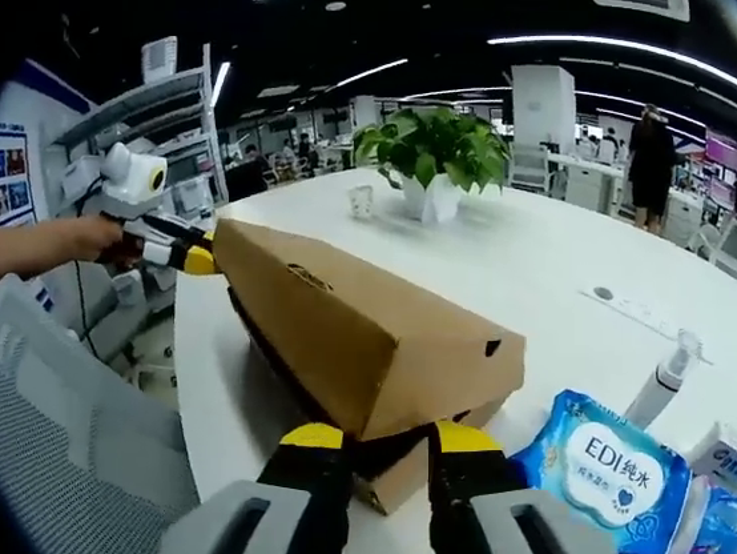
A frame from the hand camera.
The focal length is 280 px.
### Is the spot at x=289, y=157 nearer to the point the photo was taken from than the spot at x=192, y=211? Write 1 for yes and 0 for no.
0

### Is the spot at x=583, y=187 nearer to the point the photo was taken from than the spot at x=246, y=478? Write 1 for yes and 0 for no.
0

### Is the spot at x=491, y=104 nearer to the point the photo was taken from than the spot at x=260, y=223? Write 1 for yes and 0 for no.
0

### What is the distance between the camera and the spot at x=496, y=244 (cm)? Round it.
55 centimeters

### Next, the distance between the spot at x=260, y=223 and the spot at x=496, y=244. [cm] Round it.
74 centimeters

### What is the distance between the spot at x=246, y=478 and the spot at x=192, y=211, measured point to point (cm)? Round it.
221 centimeters

